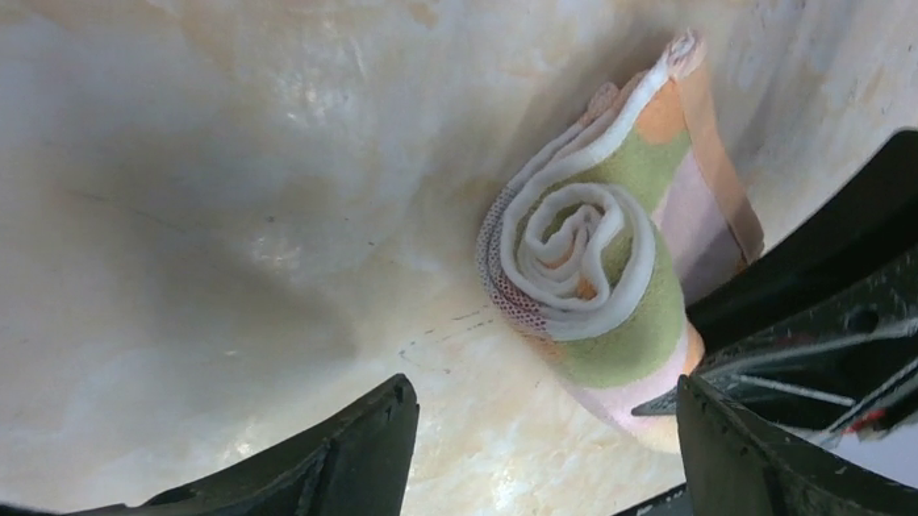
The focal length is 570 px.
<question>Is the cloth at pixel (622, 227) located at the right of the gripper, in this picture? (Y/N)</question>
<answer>Y</answer>
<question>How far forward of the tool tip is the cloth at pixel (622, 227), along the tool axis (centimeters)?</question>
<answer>approx. 3.0 centimeters</answer>
